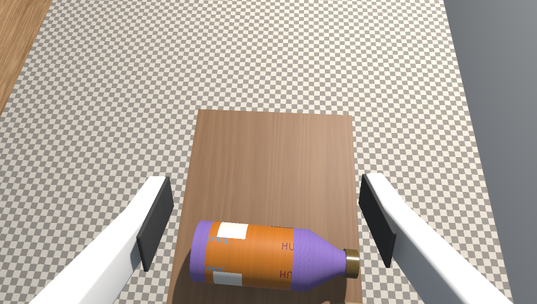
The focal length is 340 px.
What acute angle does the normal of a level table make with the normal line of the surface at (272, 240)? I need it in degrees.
22°

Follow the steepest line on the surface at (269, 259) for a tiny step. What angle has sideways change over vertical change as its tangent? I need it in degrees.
77°

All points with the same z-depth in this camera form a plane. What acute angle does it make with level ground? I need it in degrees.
25°

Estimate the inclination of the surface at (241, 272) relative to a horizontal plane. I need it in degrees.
42°

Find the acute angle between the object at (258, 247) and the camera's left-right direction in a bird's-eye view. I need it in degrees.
5°

